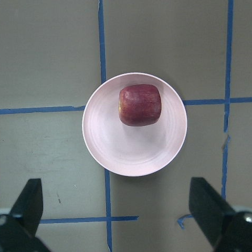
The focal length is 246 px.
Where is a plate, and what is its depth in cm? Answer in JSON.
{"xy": [135, 155], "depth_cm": 48.9}
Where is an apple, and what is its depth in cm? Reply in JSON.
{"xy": [140, 105], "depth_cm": 39.7}
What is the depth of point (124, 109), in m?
0.404
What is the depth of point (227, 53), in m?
0.462
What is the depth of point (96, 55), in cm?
46.6
